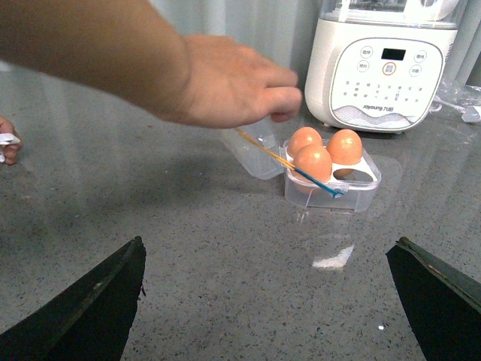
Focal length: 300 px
* **the egg near column 306, row 135 left-right relation to gripper:** right
